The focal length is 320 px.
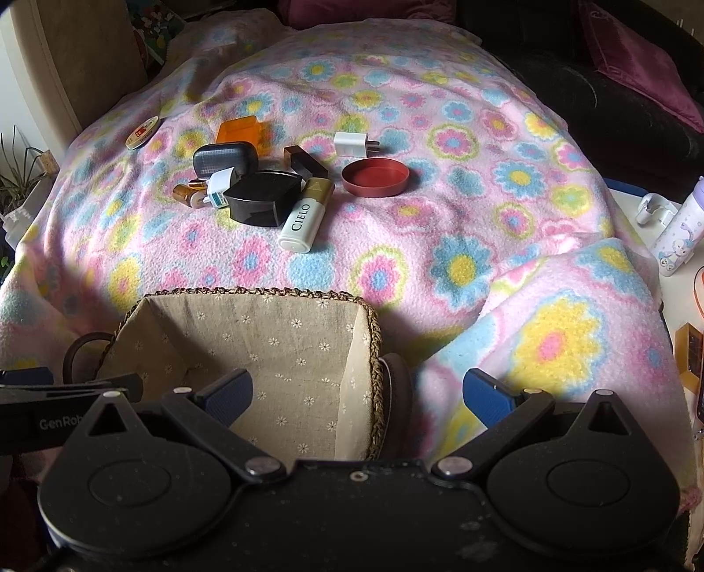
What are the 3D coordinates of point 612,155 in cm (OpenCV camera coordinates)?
(72.5, -39.1, 68.2)

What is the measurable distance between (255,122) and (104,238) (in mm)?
260

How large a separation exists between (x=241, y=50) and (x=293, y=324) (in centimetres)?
79.3

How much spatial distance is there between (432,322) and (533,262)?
0.316 feet

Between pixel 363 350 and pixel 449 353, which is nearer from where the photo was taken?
pixel 449 353

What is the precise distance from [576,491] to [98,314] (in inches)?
16.55

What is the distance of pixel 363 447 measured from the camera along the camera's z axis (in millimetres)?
183

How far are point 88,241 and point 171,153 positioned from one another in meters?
0.176

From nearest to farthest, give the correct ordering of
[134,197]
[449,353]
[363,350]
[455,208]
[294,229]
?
[449,353] < [363,350] < [294,229] < [455,208] < [134,197]

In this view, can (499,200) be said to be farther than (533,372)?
Yes

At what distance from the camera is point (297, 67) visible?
1.622 ft

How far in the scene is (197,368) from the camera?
30.8 centimetres

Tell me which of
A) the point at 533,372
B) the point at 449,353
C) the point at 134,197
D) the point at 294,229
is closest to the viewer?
the point at 533,372

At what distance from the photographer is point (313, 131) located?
1.370ft

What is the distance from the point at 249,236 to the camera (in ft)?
0.977

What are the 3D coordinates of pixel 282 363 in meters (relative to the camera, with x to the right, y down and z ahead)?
(-0.075, 0.068, 0.298)

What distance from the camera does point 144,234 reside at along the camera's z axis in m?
0.305

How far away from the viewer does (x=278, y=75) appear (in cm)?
48.0

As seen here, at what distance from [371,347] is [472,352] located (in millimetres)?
69

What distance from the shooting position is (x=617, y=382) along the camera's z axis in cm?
10.0

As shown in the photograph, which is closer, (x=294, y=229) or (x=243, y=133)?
(x=294, y=229)

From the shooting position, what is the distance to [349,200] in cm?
32.4

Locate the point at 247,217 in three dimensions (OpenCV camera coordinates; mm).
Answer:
(-109, -69, 293)
